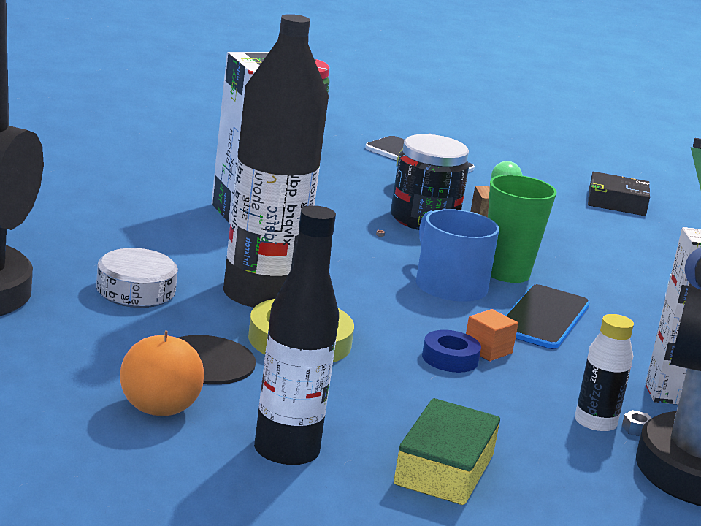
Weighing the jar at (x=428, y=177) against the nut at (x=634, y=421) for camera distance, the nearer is the nut.
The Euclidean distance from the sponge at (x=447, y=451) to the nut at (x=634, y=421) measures 25cm.
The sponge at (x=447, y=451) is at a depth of 133cm.
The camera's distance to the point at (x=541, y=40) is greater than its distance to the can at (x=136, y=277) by 131cm.
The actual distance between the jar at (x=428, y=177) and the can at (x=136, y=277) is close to 45cm.
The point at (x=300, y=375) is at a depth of 131cm.
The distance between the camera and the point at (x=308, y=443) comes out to 135cm.
